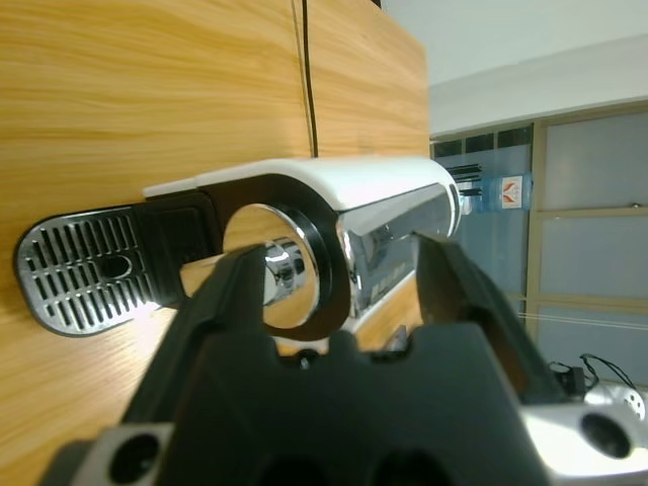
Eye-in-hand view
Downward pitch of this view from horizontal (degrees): 35°
